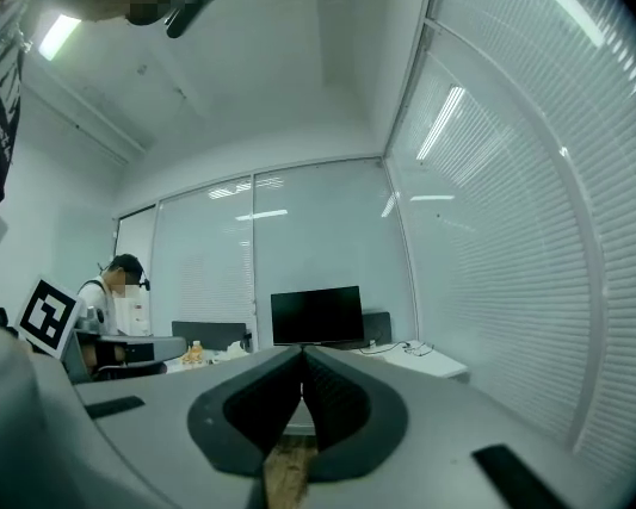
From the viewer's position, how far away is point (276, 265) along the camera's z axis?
1467mm

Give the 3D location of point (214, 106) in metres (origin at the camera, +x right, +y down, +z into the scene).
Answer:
(-1.456, -2.197, 1.963)

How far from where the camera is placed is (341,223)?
4.957 feet

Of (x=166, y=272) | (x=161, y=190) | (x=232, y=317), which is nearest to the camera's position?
(x=232, y=317)

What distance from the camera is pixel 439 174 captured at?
0.88m

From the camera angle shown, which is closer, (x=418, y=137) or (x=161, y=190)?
(x=418, y=137)

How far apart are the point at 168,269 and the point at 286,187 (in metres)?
1.51

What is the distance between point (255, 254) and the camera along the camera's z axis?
150.0cm

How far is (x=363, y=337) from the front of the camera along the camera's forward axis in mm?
1121

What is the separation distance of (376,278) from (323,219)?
2.117ft

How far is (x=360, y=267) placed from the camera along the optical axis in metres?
1.42

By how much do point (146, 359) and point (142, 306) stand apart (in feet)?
7.65

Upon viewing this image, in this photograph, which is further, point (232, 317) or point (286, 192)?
point (286, 192)

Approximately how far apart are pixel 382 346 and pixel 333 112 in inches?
95.30

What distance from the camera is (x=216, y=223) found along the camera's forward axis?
1.60 meters

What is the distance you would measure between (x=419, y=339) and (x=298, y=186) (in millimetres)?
1648

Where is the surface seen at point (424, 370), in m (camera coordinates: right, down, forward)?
(0.553, 0.579, 0.761)

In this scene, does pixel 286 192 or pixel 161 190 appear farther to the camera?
pixel 161 190

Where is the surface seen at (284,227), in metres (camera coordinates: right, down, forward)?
(-0.288, -0.241, 1.539)

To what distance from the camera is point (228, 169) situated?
1.74 metres

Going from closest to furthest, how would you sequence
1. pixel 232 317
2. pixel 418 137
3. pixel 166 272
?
pixel 418 137, pixel 232 317, pixel 166 272

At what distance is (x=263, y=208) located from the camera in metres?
1.60

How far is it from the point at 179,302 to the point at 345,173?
2.04 m
